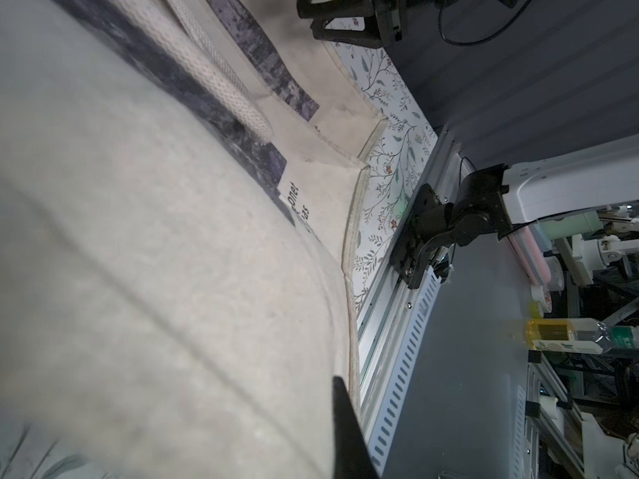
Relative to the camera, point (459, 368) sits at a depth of 47.3 cm.
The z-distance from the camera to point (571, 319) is 62.8 cm.
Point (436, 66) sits 57.4 cm from the camera.
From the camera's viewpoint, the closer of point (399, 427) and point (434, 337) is point (399, 427).
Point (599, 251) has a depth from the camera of 100.4 cm.
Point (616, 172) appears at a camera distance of 27.5 cm.
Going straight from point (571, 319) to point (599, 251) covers 60.5 cm.
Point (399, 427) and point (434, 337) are 14.6 cm apart.
